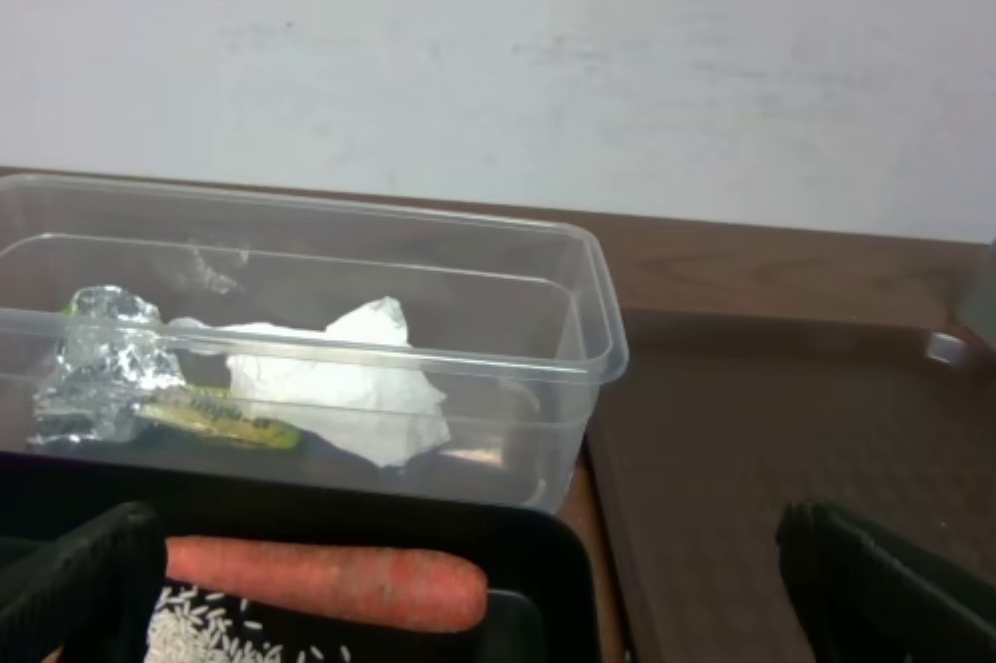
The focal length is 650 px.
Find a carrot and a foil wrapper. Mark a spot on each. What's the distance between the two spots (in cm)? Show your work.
Carrot: pixel (383, 585), depth ≈ 24.1 cm
Foil wrapper: pixel (117, 365), depth ≈ 25.4 cm
Offset in the image plane ≈ 13.4 cm
Depth offset = 25.4 − 24.1 = 1.3 cm
Total distance = √(offset in the image plane² + depth offset²) = √(13.4² + 1.3²) = 13.5 cm
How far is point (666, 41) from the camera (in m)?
0.546
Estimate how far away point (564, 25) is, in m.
0.540
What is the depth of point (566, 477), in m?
0.287
